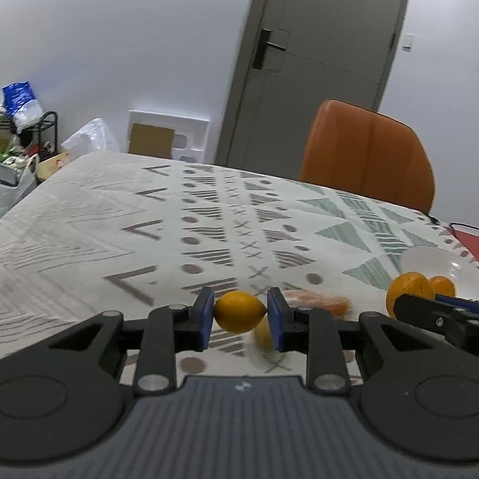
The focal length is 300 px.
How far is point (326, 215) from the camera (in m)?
0.44
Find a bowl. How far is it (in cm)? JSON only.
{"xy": [473, 284], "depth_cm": 32.3}
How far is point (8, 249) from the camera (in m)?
0.23
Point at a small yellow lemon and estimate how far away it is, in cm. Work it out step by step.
Pixel: (239, 311)
Edge pixels: (221, 327), (253, 296)
Apparent span = √((253 − 221)² + (327 − 296)²) = 45 px
Actual span ≈ 2.0 cm
Depth = focal length × actual span ÷ apparent span = 300 × 2.0 ÷ 45 = 13.3 cm
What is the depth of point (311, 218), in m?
0.42
